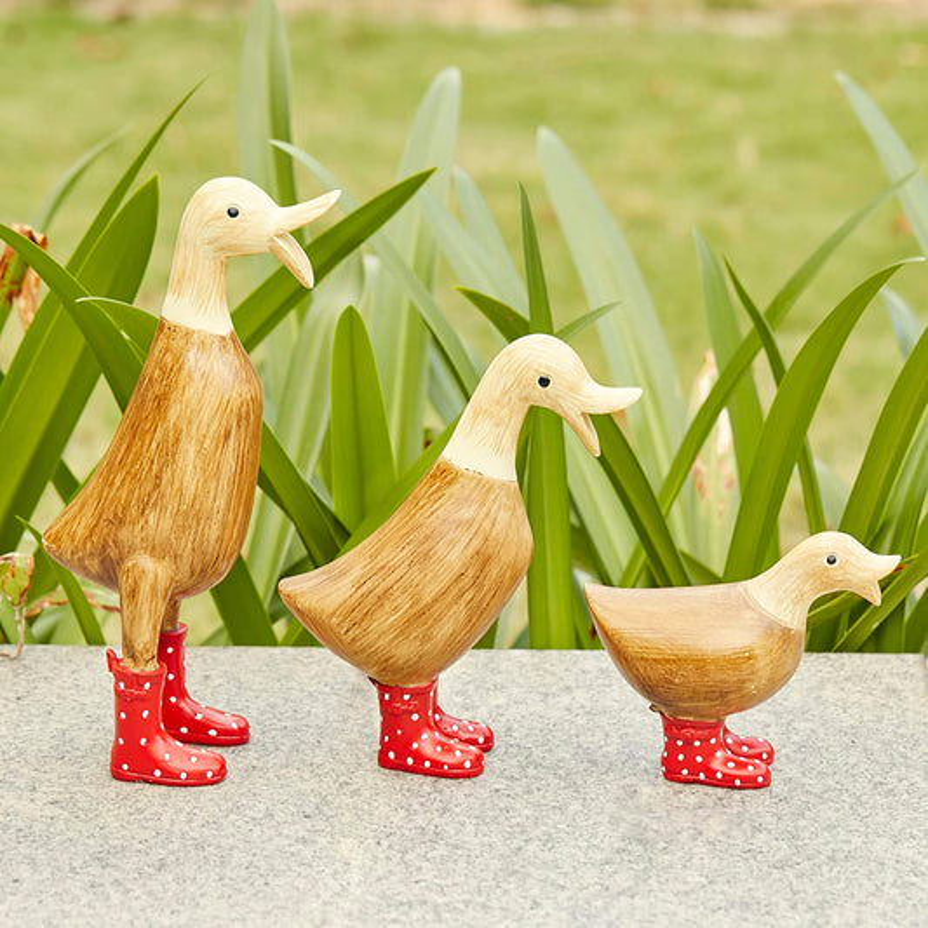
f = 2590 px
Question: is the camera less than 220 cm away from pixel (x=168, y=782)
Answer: yes

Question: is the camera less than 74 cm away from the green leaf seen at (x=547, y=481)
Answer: no

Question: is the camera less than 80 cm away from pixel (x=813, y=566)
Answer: no

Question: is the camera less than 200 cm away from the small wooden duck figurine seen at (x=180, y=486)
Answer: yes

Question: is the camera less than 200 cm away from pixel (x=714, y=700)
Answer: yes

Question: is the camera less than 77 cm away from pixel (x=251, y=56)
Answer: no

